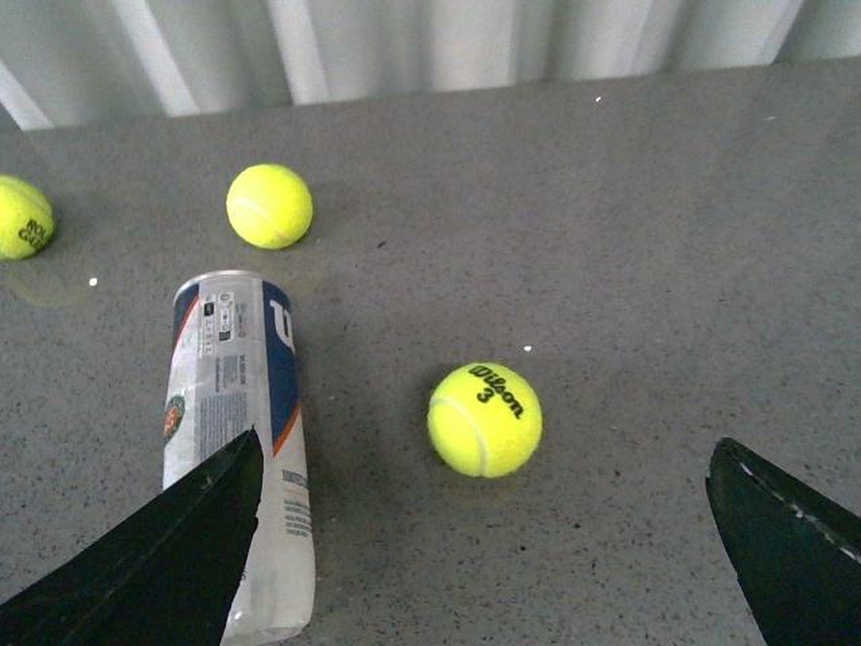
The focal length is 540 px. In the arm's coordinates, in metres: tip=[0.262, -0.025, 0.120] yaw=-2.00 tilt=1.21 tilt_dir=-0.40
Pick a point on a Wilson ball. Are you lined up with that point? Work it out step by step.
Wilson ball: pixel (484, 419)
Where the gripper would land, going straight down: below the image
Error right in the image ≈ 0.008 m
Error up in the image ≈ 0.102 m
Image right, in the arm's axes = (cos(yaw), sin(yaw)) = (cos(-2.00), sin(-2.00)) = (-0.416, -0.909)
Image up, in the arm's axes = (-sin(yaw), cos(yaw)) = (0.909, -0.416)
Move = error right · image right + error up · image up = 0.008 · (-0.416, -0.909) + 0.102 · (0.909, -0.416) = (0.089, -0.050) m
Goal = tip + move = (0.262, -0.025) + (0.089, -0.050) = (0.351, -0.075) m
Distance to move = √(0.089² + (-0.050)²) = 0.102 m
Lined up (within 0.02 m)? 0.102 ≥ 0.02, so no
